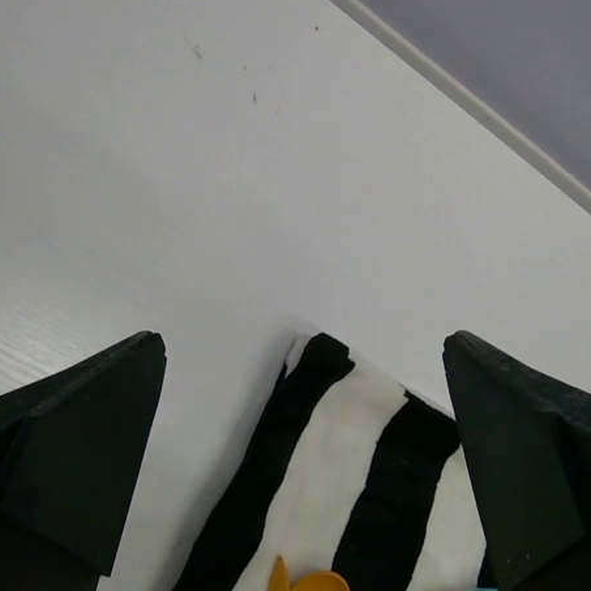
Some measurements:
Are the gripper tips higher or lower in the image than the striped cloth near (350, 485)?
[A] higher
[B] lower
A
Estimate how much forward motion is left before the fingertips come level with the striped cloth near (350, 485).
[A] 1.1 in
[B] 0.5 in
A
